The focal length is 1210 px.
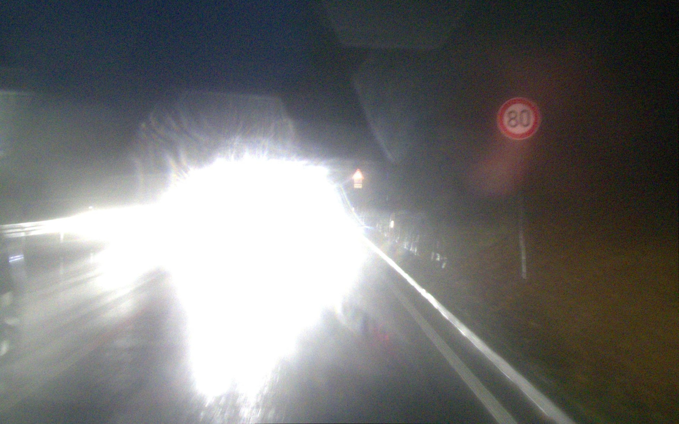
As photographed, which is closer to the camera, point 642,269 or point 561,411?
point 561,411

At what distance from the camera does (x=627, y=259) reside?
49.1 ft

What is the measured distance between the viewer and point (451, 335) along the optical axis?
12.9 m

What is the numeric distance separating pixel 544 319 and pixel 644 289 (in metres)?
1.18

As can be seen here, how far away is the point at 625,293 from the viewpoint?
1306cm

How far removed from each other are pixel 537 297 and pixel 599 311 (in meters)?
2.67

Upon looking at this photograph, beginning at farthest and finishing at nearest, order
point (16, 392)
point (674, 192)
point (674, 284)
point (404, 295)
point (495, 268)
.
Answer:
point (495, 268) → point (404, 295) → point (674, 192) → point (674, 284) → point (16, 392)

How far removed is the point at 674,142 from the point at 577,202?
2358 mm

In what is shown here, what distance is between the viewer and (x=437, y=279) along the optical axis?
1999 centimetres

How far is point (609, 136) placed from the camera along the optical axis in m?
21.8

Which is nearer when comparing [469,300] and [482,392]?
[482,392]

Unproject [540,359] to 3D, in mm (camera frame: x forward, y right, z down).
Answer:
(10408, 1748, 1295)

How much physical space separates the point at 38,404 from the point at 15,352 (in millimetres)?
1794

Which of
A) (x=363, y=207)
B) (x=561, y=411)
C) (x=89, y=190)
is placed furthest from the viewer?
(x=363, y=207)

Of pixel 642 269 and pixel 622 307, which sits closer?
pixel 622 307

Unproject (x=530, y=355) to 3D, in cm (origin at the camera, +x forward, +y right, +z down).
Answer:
(1077, 172, 131)

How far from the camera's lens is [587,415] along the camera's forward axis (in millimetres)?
7846

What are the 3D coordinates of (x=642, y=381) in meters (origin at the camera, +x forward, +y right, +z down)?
(9.02, 2.27, 1.28)

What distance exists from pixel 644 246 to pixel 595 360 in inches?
177

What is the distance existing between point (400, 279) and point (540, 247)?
270 centimetres

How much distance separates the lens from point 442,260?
23.9 m

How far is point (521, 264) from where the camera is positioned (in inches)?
769

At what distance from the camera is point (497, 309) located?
1521 cm
